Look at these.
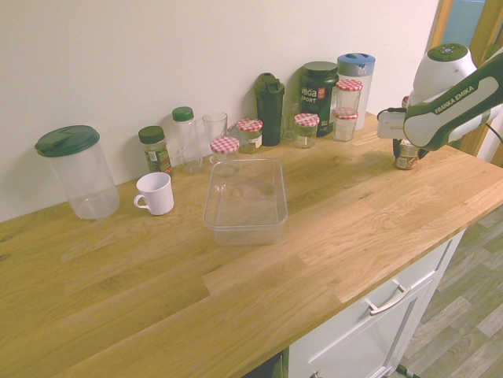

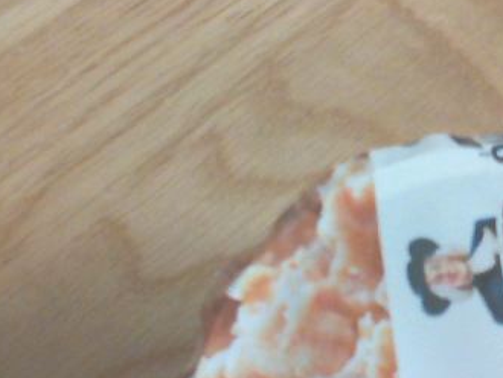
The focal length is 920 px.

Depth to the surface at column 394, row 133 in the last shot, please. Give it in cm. 23.1
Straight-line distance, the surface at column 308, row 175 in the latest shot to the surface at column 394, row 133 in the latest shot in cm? 2.5
